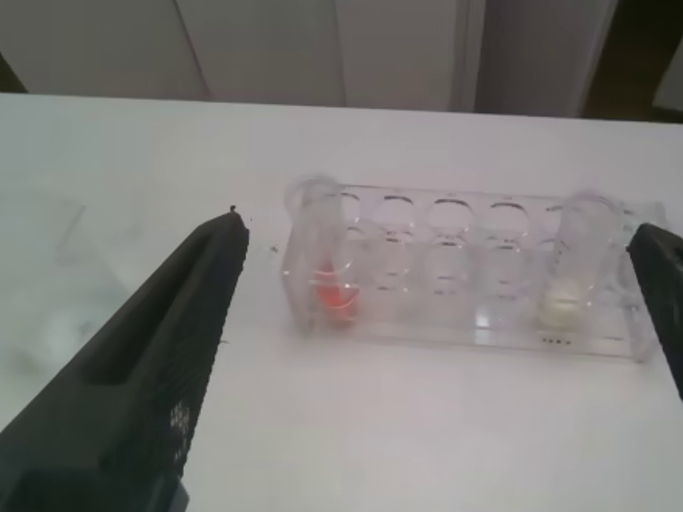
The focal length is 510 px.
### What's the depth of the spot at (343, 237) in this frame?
Looks like 32.1 centimetres.

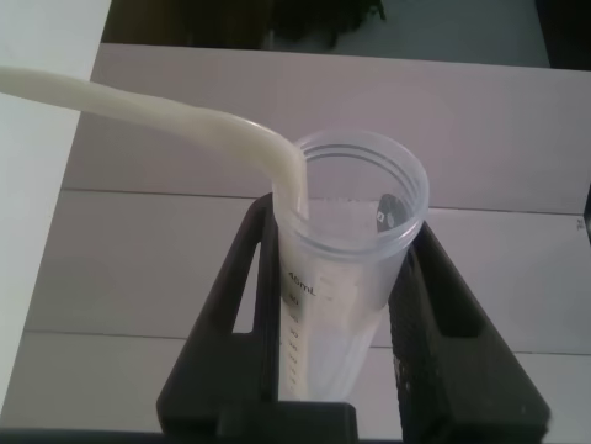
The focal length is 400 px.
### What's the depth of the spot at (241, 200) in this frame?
Looks like 114.0 centimetres.

